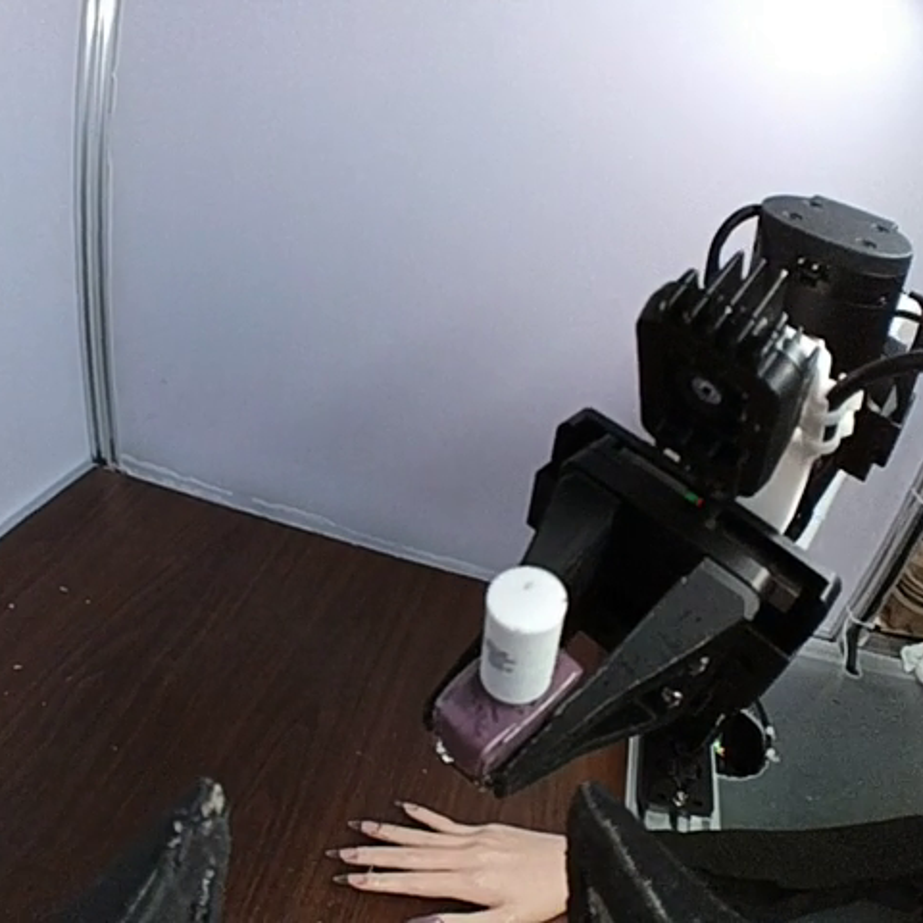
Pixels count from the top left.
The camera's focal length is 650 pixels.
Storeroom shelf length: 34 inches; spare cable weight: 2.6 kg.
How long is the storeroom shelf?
The storeroom shelf is 34 inches long.
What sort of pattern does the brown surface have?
Dark wood grain
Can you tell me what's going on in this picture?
A black robotic gripper holds a small purple bottle with a white cap above a dark wooden surface, where a hand with long pointed nails rests, with pale walls behind.
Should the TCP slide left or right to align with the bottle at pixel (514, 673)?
right
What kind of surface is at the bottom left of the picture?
It is a dark brown tabletop with a wood-like finish.
